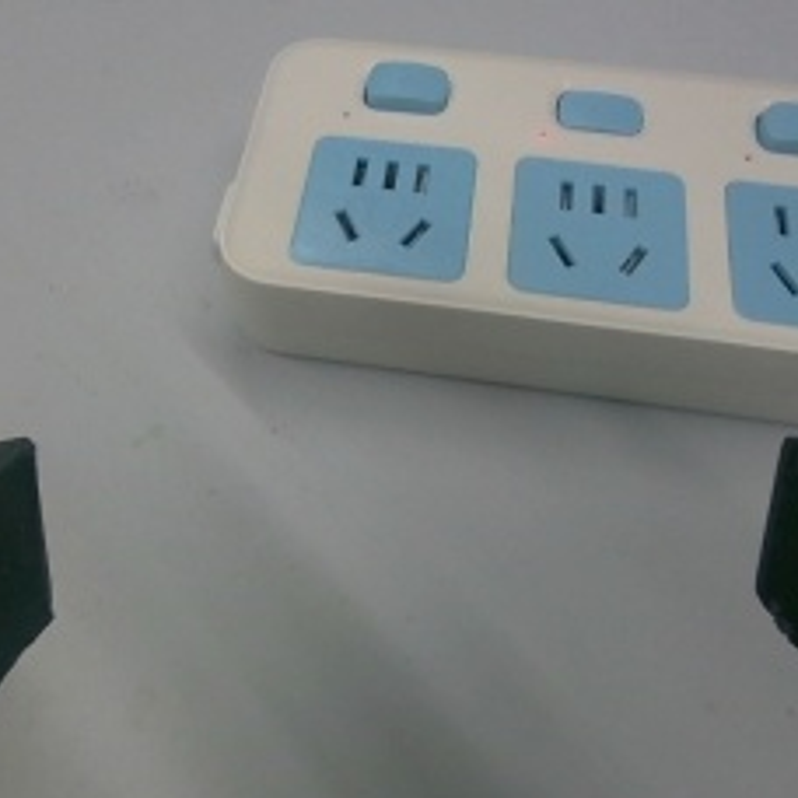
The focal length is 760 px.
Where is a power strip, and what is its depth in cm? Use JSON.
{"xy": [645, 239], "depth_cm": 14.7}
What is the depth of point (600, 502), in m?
0.15
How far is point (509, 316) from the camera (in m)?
0.14
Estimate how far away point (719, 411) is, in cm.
16.0
